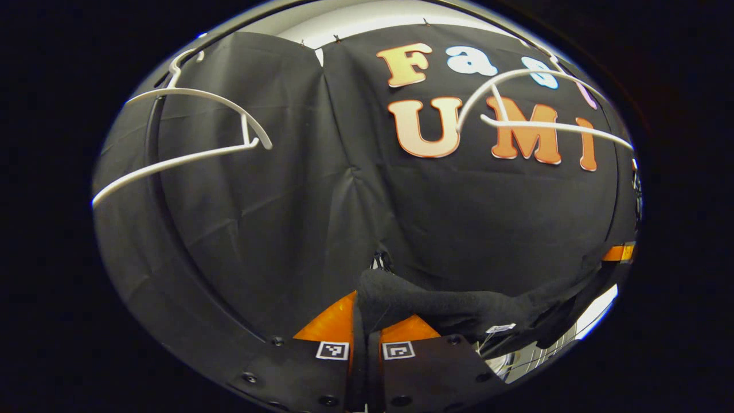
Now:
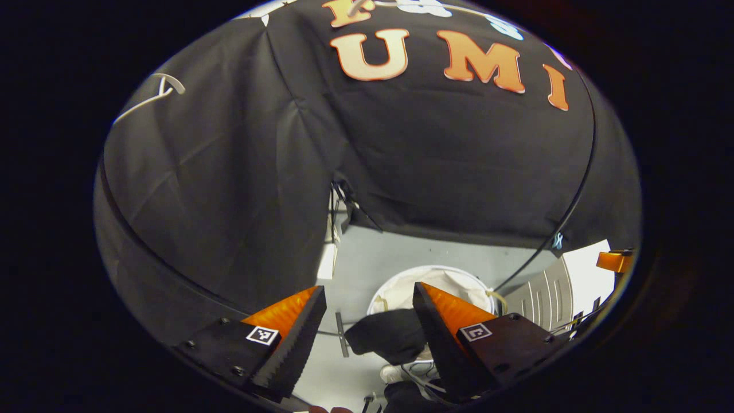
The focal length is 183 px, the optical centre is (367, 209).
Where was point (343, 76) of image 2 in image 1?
[399, 149]
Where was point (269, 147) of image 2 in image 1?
[324, 213]
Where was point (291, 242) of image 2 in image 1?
[326, 302]
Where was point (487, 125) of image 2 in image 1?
[522, 204]
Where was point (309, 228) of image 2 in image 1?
[346, 290]
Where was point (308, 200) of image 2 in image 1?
[350, 265]
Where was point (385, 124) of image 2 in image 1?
[432, 203]
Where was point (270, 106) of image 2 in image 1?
[329, 173]
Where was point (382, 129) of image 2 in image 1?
[429, 207]
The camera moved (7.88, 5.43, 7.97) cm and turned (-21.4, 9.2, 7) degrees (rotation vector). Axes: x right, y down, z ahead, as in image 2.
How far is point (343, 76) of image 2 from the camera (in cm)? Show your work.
Match in image 1: (399, 149)
Lens distortion: too large to triangulate
Estimated depth ≈ 59.6 cm
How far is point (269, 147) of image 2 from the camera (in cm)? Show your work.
Match in image 1: (324, 213)
Lens distortion: too large to triangulate
Estimated depth ≈ 66.5 cm
